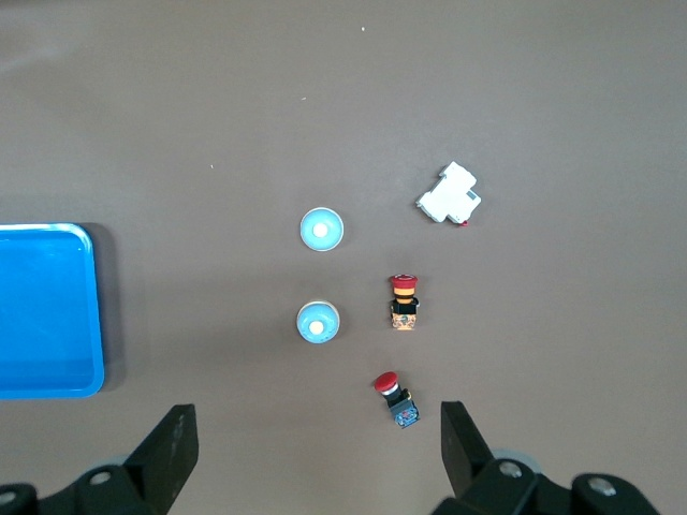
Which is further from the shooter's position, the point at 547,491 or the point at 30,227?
the point at 30,227

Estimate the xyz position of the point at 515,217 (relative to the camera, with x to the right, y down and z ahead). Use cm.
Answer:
(24.9, -6.2, 60.8)

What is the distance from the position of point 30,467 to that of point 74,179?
1.547ft

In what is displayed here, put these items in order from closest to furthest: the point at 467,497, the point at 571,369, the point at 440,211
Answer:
the point at 467,497, the point at 440,211, the point at 571,369

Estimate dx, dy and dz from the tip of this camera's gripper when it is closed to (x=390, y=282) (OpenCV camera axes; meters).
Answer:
(0.077, -0.025, 0.459)

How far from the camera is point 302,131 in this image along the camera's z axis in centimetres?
60.3

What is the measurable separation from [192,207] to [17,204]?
268mm

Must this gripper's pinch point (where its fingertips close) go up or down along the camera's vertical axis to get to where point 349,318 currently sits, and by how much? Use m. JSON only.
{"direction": "down", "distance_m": 0.029}

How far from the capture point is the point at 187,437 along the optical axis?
0.141 meters

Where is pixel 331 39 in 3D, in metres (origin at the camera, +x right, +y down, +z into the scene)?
(-0.021, -0.314, 0.588)

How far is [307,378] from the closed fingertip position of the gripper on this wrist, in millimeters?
496

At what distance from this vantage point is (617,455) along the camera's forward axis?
0.641 m

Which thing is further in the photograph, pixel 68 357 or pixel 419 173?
pixel 68 357

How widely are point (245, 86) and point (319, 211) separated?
0.699 feet

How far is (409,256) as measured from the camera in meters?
0.618

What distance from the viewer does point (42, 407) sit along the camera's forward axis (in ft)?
2.152

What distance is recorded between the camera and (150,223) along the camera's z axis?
0.621m

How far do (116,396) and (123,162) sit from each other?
365mm

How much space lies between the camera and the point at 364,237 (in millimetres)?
617

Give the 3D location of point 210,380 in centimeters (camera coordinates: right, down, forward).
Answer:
(-21.1, 18.9, 64.5)

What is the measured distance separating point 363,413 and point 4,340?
57.1cm

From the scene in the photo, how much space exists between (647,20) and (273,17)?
0.524 metres

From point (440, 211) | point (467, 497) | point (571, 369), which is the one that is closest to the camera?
point (467, 497)

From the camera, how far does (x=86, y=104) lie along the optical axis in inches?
23.82

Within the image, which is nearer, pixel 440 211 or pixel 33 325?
pixel 440 211

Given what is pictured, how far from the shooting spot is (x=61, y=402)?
0.654m

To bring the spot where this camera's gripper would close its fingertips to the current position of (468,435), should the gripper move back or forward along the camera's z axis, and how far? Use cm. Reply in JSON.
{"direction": "back", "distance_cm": 4.1}
